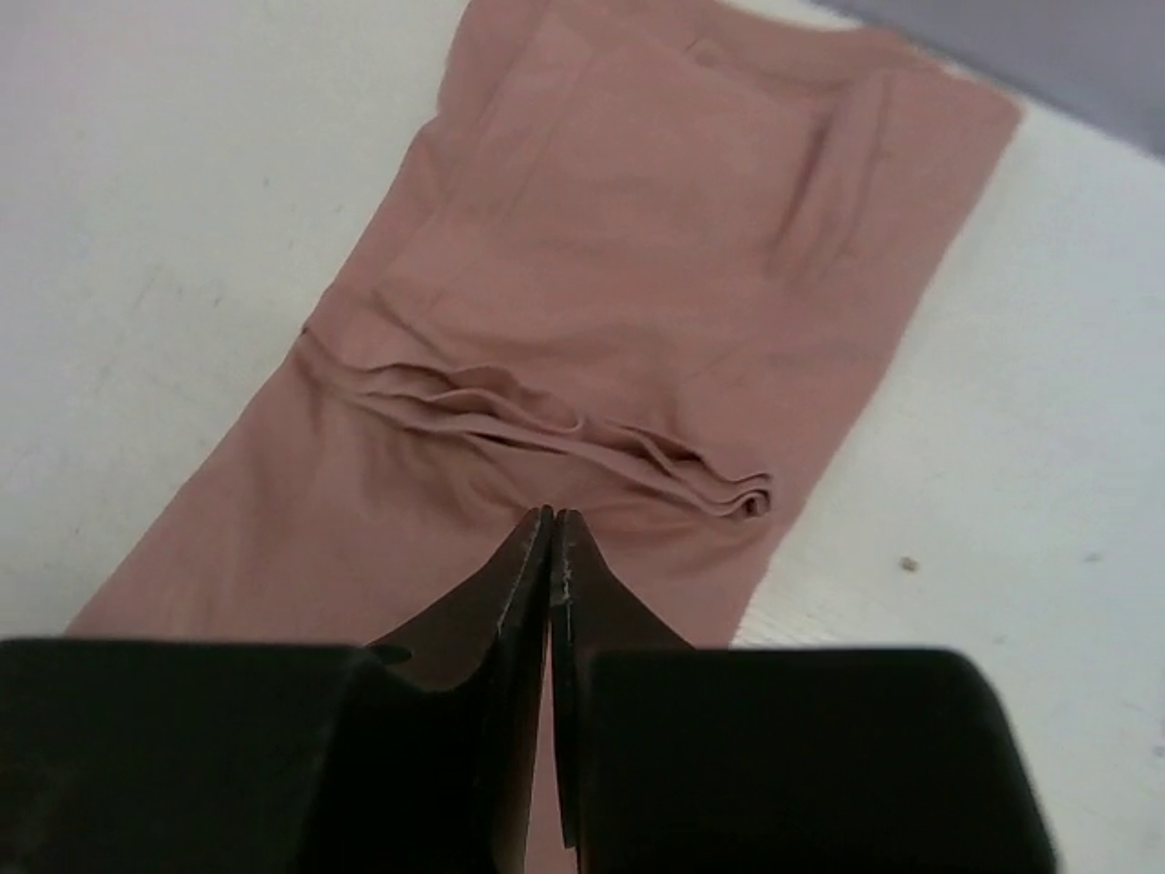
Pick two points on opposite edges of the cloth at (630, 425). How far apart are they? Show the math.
Real size: about 21.7 cm
Endpoints: (355, 249), (789, 527)
Size in the image = sqrt((789 - 355)^2 + (527 - 249)^2) = 515 px
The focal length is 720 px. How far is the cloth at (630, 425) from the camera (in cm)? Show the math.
Distance from the camera = focal length * real size / size in the image = 720 * 21.7 / 515 = 30.3 cm
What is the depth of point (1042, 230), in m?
0.309
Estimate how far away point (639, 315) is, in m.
0.298
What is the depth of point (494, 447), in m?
0.274
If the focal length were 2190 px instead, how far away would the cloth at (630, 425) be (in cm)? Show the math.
Distance from the camera = focal length * real size / size in the image = 2190 * 21.7 / 515 = 92.3 cm
